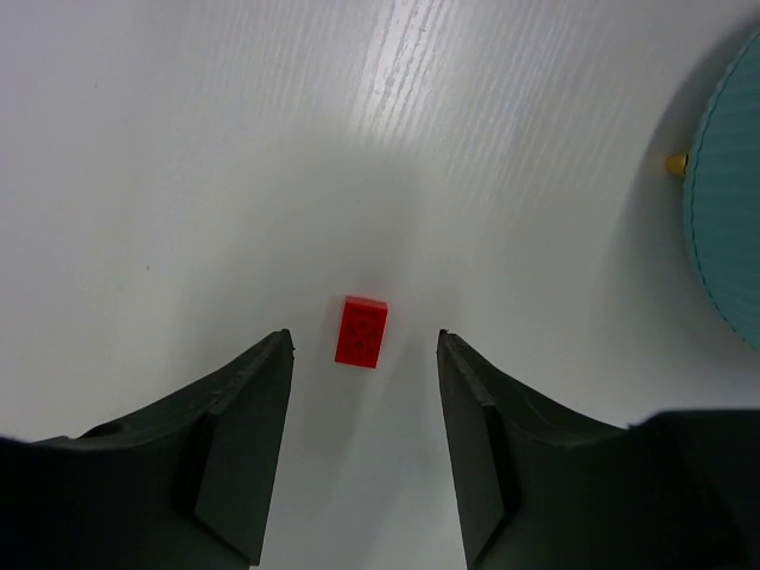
For moving the round teal divided dish located at (721,187) to the small red plastic brick located at (365,315), state the direction in the image: up or down.
Down
Moving the round teal divided dish located at (721,187) toward the small red plastic brick located at (365,315): is that a move to the left or to the right in this view?
Left
